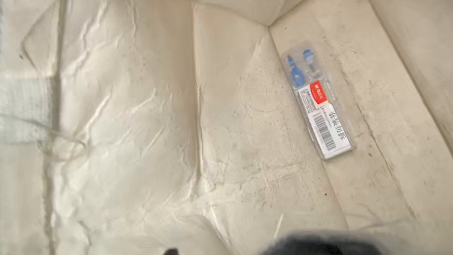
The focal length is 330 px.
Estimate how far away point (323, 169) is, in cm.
33.3
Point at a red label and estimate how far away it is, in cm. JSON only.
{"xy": [317, 90], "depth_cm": 34.8}
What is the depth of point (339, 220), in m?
0.312
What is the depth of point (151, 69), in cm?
25.0
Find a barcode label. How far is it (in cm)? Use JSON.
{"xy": [320, 123], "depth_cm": 34.2}
